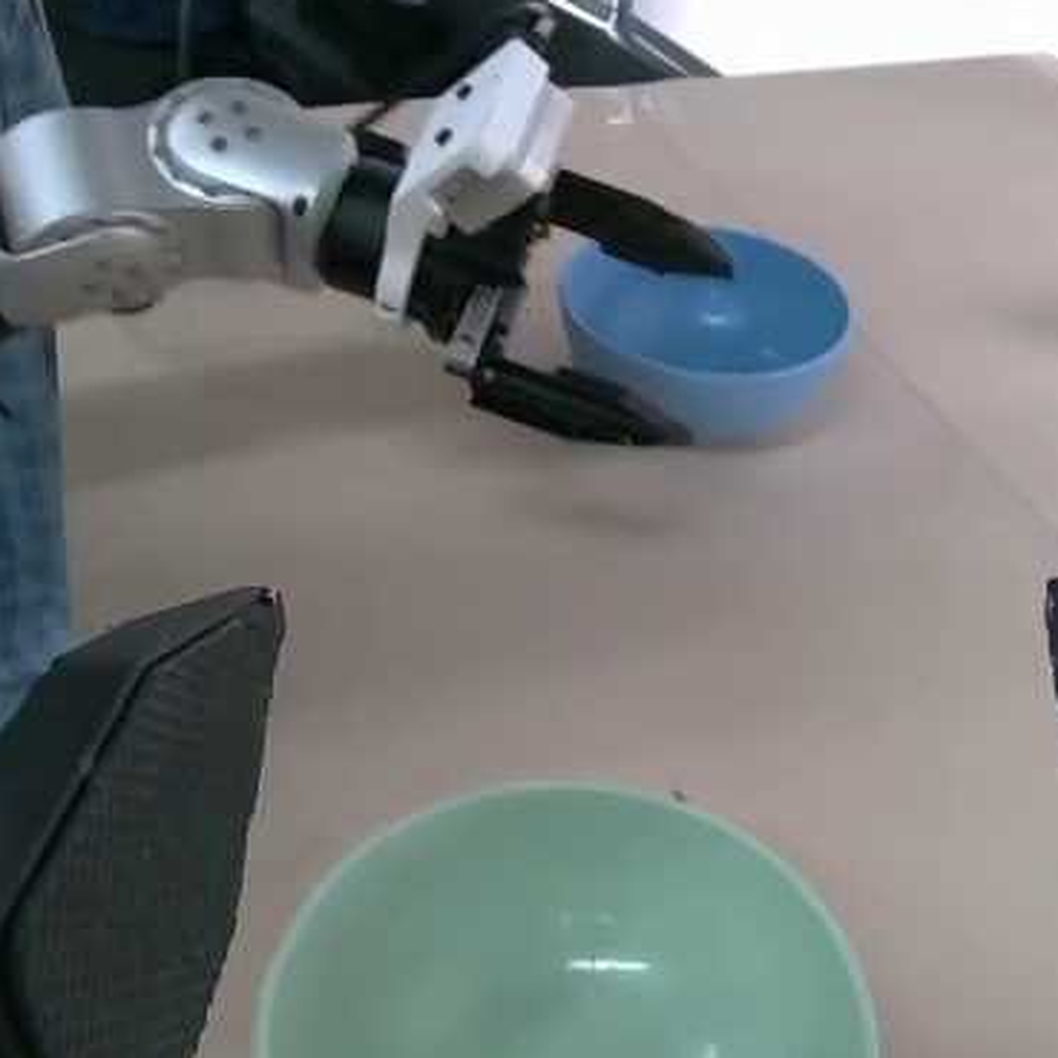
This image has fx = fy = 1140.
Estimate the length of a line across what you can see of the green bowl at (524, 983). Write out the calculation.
Actual size: about 13.7 cm
Opposite edges: (268, 983), (863, 983)
Size in the image = 863 - 268 = 595 px
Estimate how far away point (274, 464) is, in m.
0.47
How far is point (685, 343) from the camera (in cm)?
53.9
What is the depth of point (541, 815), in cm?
29.8
